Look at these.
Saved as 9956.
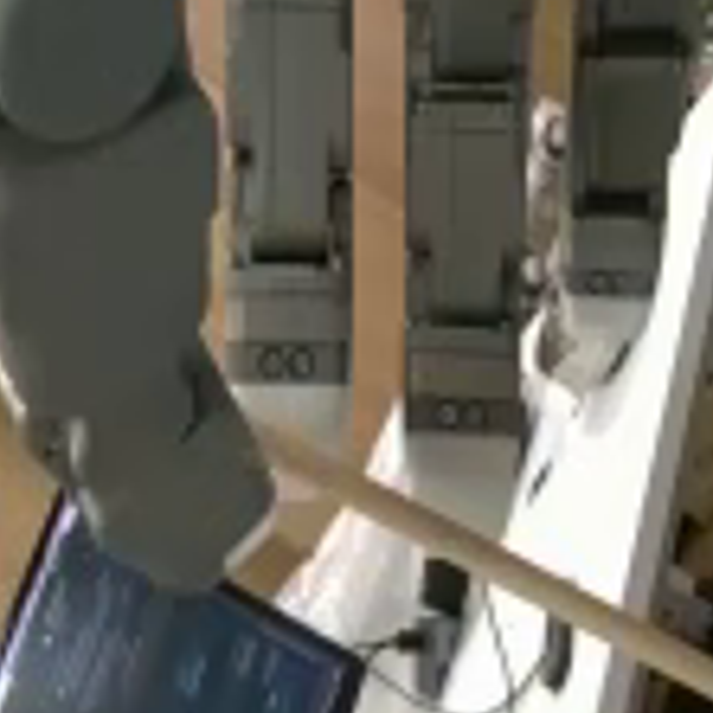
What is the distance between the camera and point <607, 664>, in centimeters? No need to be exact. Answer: Approx. 52 cm.
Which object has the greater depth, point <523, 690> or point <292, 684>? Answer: Point <292, 684>.
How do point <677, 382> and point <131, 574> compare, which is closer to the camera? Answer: Point <677, 382>.
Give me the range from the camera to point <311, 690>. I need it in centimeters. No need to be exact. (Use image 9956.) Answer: Approx. 83 cm.
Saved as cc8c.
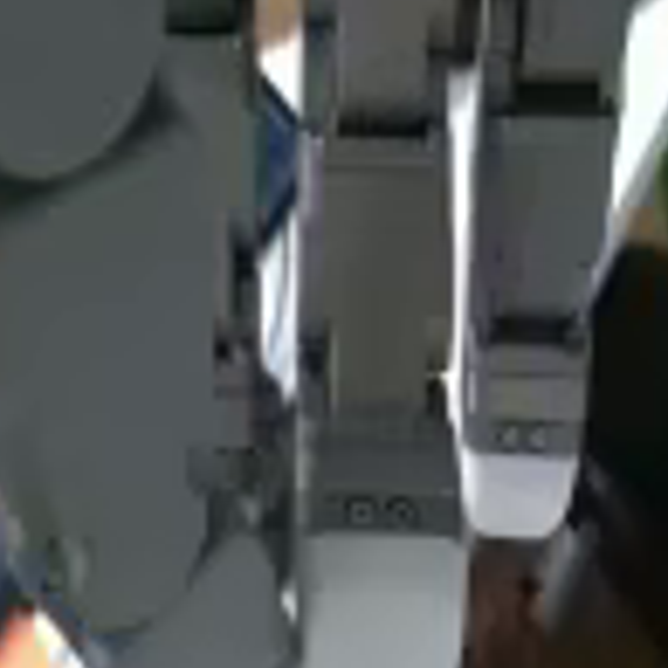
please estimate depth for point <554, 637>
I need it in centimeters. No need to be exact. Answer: Approx. 155 cm.
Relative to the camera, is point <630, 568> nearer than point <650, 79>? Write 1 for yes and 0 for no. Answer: 0
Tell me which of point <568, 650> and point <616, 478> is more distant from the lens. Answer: Point <568, 650>.
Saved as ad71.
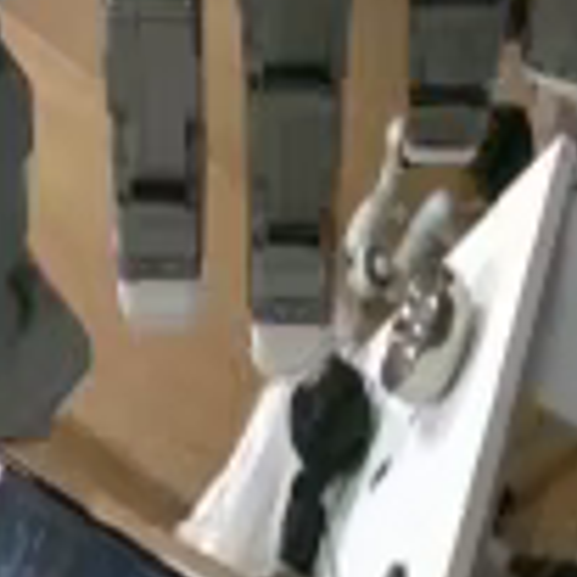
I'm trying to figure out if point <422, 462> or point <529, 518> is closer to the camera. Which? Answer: Point <422, 462>.
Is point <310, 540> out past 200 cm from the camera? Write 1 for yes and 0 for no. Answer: 0
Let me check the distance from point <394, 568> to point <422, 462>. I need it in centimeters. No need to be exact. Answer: Approx. 9 cm.
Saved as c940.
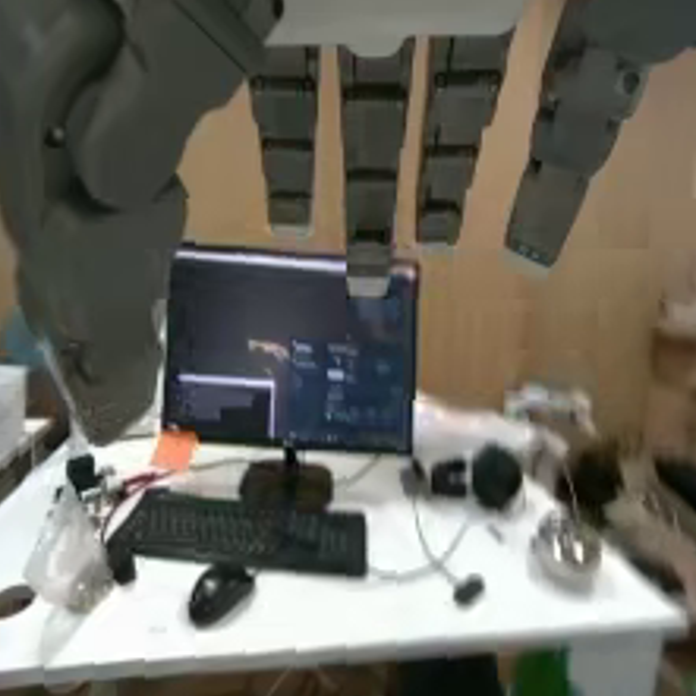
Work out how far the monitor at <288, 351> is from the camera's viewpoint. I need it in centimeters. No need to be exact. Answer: Approx. 95 cm.
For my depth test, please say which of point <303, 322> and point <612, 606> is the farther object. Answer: Point <303, 322>.
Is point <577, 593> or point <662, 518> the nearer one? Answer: Point <577, 593>.
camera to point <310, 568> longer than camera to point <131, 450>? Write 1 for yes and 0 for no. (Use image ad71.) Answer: 0
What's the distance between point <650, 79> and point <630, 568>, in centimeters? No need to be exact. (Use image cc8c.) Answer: Approx. 75 cm.
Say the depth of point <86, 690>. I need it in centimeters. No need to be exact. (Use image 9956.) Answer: Approx. 84 cm.
